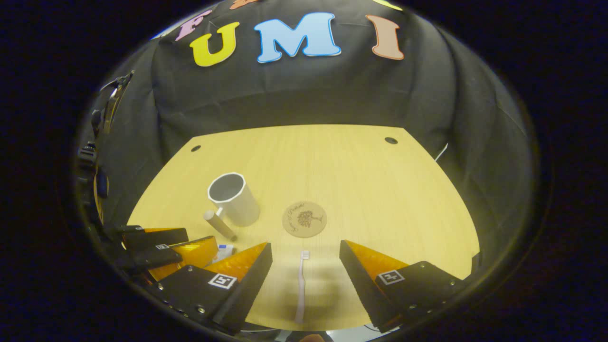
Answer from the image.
lens-to-point x=345, y=278 distance: 196 mm.
closer to camera (point x=203, y=100 vs point x=350, y=263): Point x=350, y=263.
point x=299, y=128 observed depth: 623 mm.
camera range gap point x=290, y=93 over point x=211, y=232: 302 mm.
depth to point x=289, y=250: 246 mm.
